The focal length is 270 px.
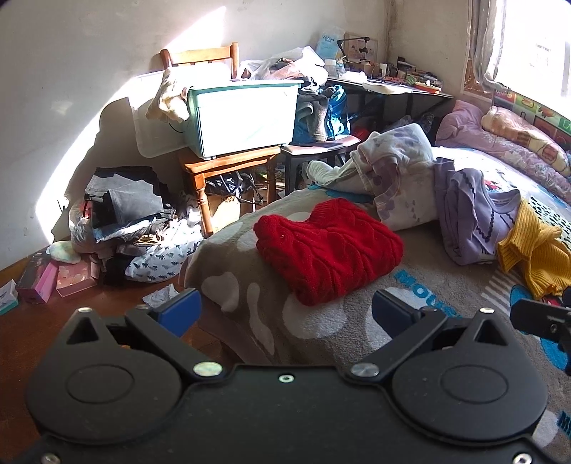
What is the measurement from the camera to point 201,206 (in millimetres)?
1120

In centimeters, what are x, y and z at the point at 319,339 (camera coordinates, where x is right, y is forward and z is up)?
(4.7, 35.7, -15.7)

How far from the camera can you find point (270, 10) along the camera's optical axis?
1174mm

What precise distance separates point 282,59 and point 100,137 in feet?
3.376

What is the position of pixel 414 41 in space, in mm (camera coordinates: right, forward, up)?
(1039, 1567, 1531)

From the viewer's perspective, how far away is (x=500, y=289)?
1.308 feet

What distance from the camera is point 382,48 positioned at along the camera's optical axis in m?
1.756

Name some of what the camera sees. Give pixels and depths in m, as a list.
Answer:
- folded red sweater [329, 250]: 0.387 m
- cluttered desk [388, 85]: 1.123 m
- wooden chair [228, 164]: 1.091 m
- green-rimmed storage bin [242, 118]: 0.998 m

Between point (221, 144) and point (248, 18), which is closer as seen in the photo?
point (221, 144)

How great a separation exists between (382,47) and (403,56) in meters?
0.201

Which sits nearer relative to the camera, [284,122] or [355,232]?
[355,232]

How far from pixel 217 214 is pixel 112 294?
25.48 inches

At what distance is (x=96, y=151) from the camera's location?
3.409ft

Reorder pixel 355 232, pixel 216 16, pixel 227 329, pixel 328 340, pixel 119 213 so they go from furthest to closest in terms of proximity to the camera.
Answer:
pixel 216 16 > pixel 119 213 > pixel 227 329 > pixel 355 232 > pixel 328 340

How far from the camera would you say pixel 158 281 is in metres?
1.065

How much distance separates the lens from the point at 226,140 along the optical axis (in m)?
1.020

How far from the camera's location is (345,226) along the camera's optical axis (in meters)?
0.437

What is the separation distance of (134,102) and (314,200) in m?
0.981
